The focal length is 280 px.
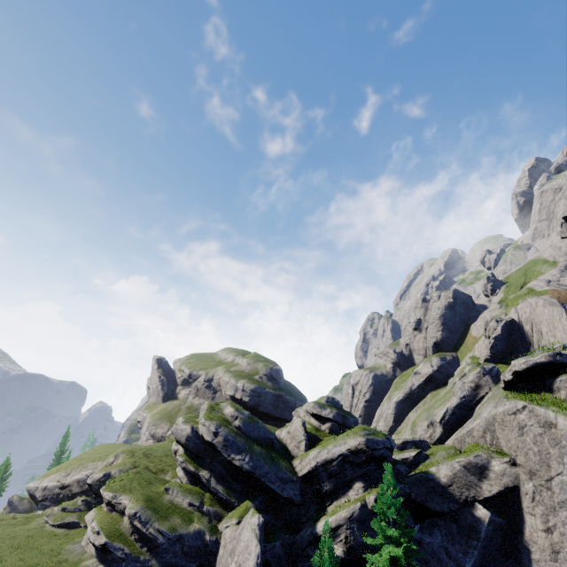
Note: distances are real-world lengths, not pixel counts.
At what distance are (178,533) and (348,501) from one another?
57.6 feet

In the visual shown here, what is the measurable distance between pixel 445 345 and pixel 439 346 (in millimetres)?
1323

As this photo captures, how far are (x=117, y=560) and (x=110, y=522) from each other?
3.55 metres

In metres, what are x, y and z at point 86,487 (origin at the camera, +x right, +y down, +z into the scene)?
(-28.36, 29.38, 40.78)

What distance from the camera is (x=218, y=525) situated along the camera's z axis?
99.7 feet

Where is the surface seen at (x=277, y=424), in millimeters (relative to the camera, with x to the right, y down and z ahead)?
(-1243, 30498, 61188)

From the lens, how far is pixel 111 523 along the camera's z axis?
29.0m

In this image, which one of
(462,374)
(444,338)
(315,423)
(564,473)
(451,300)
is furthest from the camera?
(451,300)

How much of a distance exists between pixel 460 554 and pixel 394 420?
111ft

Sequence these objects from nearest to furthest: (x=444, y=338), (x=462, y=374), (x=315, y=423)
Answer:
1. (x=315, y=423)
2. (x=462, y=374)
3. (x=444, y=338)

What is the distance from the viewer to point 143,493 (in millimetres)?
31625

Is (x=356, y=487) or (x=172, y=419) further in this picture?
(x=172, y=419)

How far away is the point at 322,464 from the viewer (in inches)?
1286

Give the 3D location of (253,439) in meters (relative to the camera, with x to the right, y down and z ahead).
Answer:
(-3.78, 19.89, 36.06)

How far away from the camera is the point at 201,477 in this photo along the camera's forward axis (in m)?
34.4

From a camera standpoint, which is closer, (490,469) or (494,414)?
(490,469)

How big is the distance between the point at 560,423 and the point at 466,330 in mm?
51769

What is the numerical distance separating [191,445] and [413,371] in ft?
187

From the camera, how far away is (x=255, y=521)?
26.8 meters

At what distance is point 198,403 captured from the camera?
64.3 meters

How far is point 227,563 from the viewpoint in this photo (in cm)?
2641

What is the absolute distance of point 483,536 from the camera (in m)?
29.2

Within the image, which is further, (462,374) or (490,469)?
(462,374)
